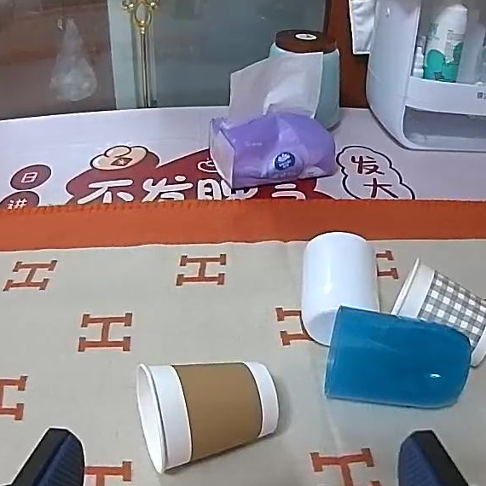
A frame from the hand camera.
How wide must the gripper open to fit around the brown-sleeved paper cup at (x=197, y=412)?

0.062 m

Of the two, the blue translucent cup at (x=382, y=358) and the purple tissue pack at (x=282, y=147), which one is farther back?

The purple tissue pack

